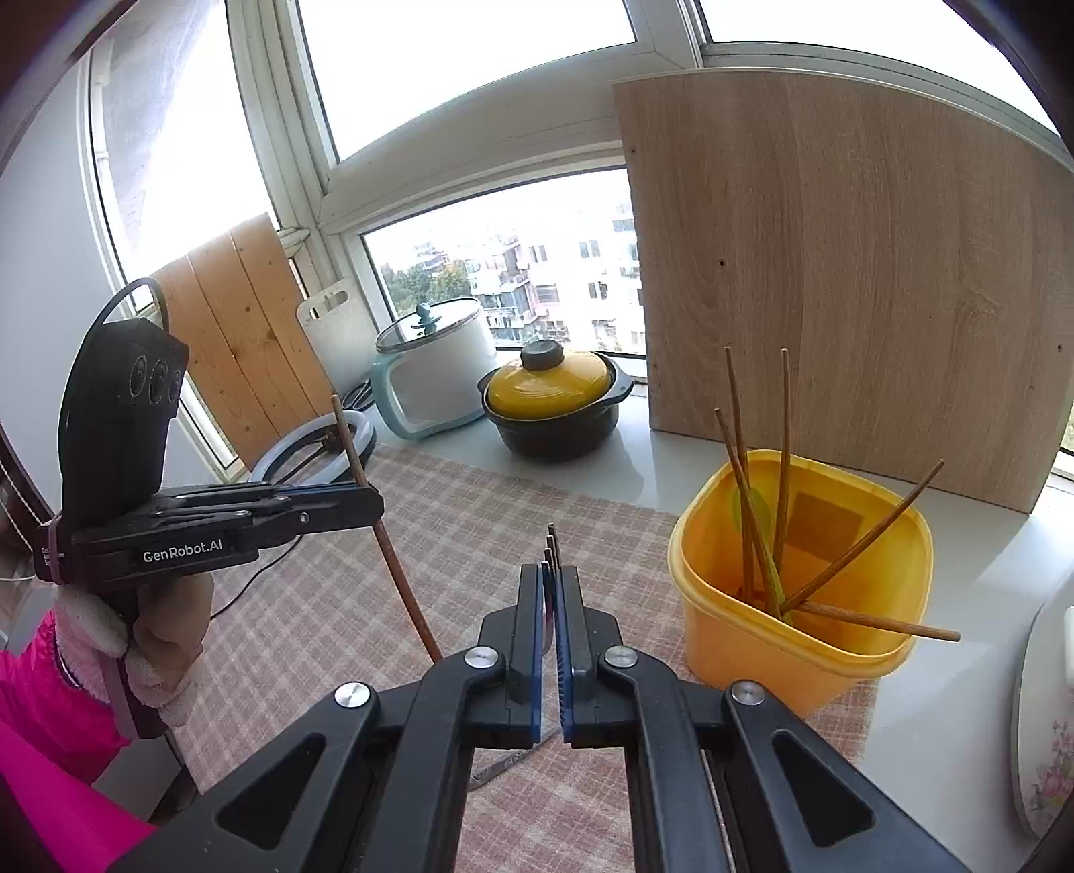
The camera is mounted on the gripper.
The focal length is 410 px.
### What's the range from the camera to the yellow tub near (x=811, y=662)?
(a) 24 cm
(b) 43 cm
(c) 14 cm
(c)

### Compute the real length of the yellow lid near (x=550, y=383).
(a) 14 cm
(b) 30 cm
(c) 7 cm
(a)

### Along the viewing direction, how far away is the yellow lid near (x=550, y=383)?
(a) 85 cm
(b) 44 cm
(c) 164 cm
(b)

